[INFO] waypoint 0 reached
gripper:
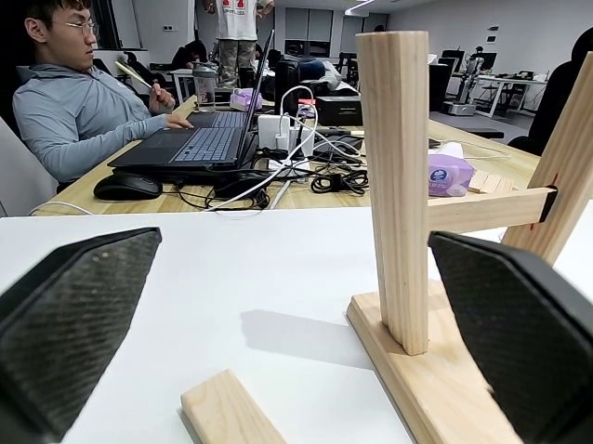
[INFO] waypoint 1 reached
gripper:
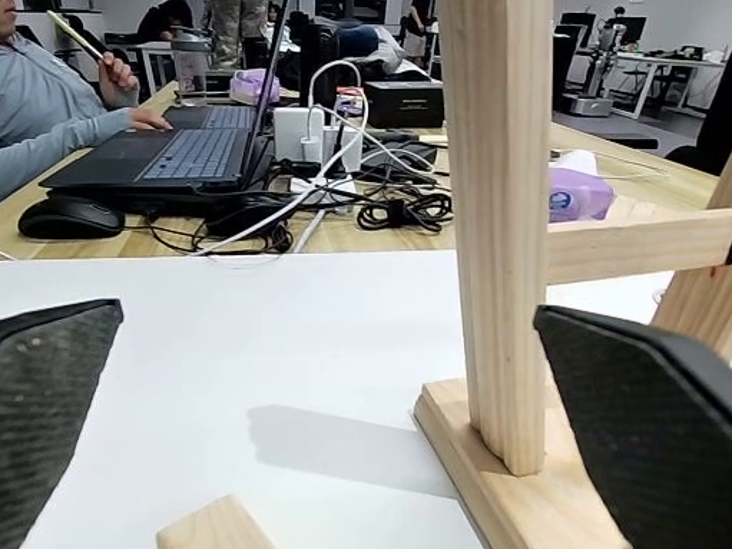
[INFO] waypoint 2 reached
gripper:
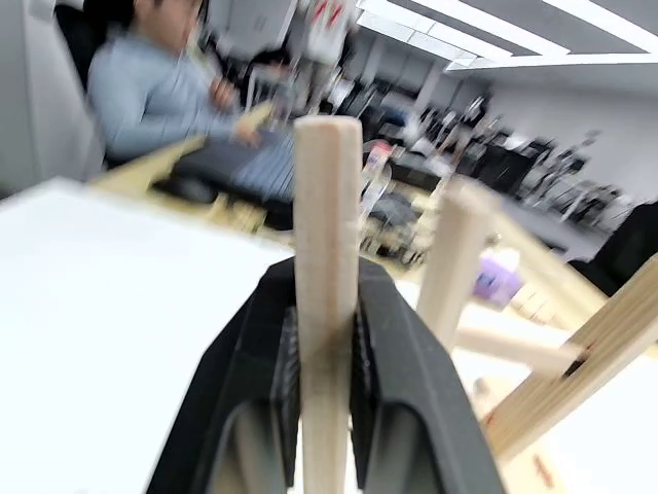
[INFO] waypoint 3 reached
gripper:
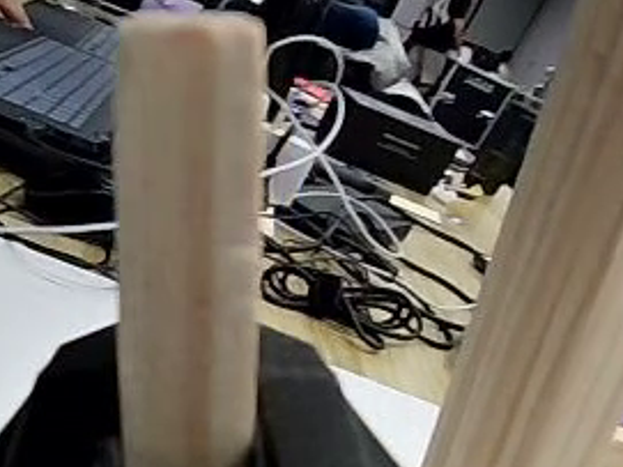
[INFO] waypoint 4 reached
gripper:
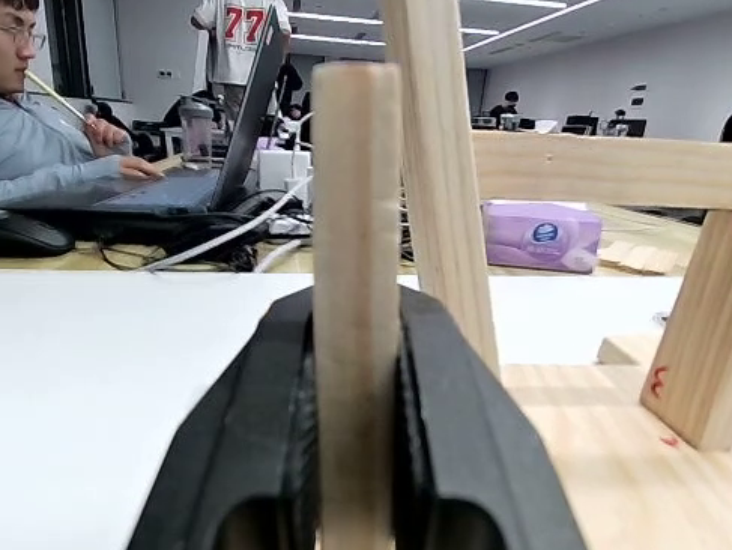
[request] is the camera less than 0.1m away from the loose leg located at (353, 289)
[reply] Yes.
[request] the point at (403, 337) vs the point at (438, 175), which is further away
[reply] point at (438, 175)
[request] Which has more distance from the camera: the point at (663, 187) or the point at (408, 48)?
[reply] point at (663, 187)
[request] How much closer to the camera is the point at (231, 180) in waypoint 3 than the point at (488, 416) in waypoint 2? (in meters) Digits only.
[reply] 0.239
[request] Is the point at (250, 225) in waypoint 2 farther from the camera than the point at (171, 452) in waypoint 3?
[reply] Yes.
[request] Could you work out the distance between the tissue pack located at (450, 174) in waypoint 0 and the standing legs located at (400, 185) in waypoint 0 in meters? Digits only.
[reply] 0.432
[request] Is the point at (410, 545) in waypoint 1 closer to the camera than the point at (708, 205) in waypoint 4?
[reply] No.
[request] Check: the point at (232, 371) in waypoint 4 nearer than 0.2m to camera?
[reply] Yes.
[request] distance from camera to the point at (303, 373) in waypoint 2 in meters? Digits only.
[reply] 0.072
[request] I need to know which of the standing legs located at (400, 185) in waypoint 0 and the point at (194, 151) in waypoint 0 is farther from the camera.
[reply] point at (194, 151) in waypoint 0
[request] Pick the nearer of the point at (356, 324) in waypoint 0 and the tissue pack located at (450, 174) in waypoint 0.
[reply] point at (356, 324) in waypoint 0
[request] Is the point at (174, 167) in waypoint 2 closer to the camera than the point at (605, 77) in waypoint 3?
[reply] No.
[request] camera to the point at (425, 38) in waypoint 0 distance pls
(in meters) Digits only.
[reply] 0.140
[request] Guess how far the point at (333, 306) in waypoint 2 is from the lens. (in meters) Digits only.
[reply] 0.066
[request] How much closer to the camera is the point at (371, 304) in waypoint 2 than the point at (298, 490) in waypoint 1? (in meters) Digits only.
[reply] 0.158
